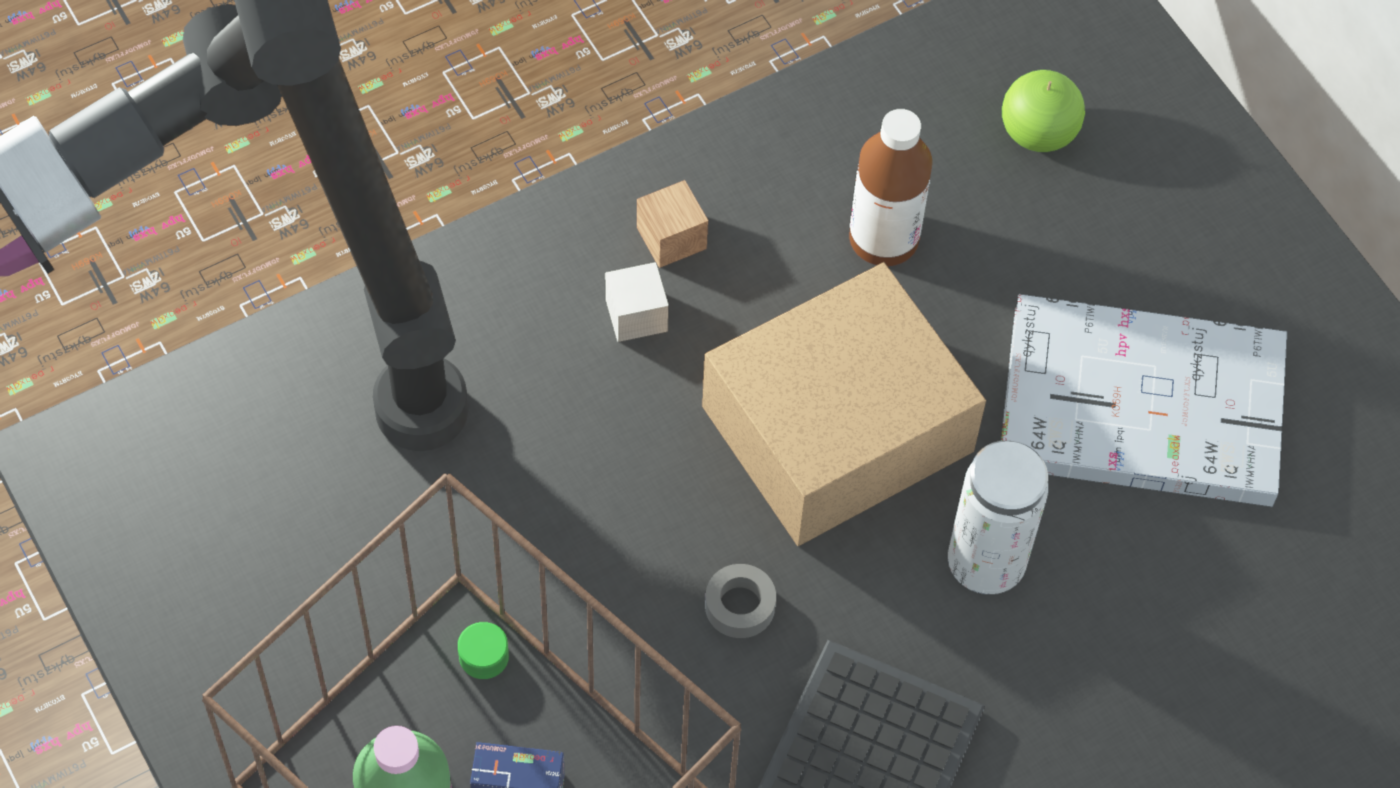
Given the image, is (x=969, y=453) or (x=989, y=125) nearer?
(x=969, y=453)

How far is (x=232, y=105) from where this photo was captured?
1.914 metres

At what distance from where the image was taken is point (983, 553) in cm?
212.9

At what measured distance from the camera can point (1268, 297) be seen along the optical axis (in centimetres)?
233.2

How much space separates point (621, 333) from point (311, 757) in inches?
16.96

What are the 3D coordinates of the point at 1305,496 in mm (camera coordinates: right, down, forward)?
(483, 82, 2242)

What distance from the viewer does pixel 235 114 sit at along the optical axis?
75.75 inches

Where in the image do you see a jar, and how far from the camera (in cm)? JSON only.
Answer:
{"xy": [998, 517], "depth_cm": 207.7}

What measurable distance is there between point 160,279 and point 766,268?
1.287 metres

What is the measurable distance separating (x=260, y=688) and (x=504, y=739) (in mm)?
191

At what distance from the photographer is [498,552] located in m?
2.071

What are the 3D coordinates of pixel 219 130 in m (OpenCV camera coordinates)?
(-0.601, -0.329, 3.514)

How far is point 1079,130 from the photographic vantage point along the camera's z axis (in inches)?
93.46

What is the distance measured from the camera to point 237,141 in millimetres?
3507

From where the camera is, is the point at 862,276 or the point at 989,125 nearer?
the point at 862,276

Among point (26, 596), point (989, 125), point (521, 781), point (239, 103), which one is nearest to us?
point (239, 103)

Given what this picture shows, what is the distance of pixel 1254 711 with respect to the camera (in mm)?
2152

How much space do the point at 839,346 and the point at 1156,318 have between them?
0.923 ft
